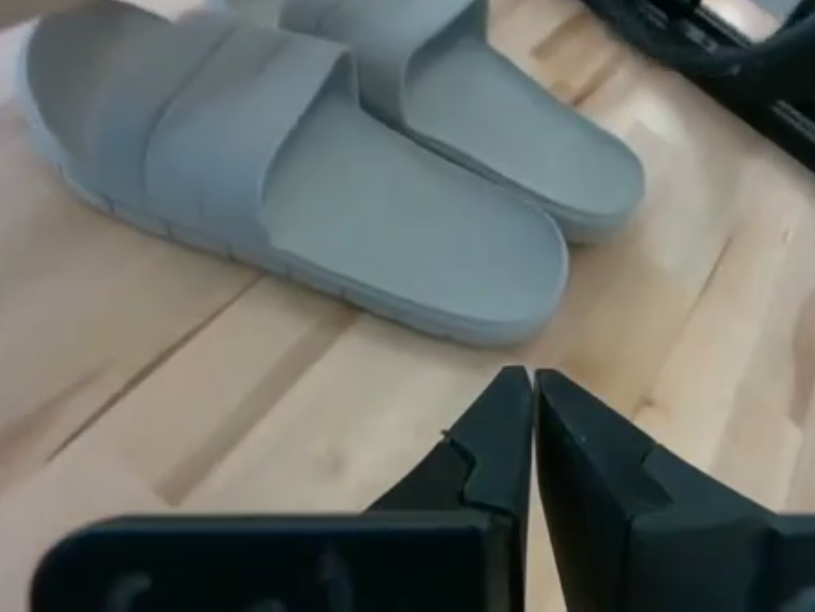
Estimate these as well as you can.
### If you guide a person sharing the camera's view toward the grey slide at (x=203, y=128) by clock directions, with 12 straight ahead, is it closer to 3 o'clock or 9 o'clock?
9 o'clock.

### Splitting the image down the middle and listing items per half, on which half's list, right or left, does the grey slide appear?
Left.

